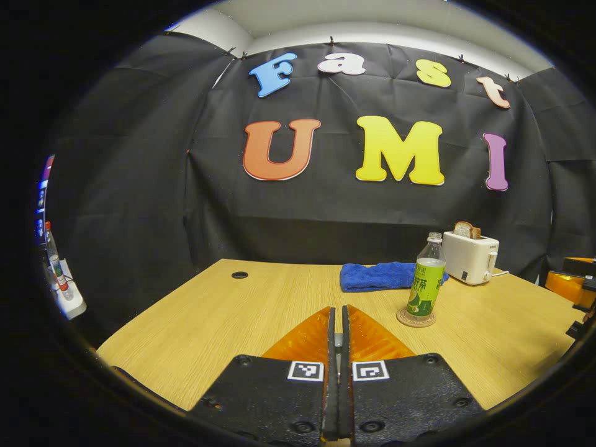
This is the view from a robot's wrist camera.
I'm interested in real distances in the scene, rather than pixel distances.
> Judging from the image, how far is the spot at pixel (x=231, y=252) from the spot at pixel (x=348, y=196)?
52 centimetres
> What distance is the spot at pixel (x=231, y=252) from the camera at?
77 centimetres
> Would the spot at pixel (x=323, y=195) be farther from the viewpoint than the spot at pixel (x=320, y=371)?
yep
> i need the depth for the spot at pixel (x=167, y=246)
67 centimetres
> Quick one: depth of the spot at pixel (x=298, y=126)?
70 centimetres
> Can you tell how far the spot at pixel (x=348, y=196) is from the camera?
66 centimetres
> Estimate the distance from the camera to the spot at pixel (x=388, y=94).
60 centimetres
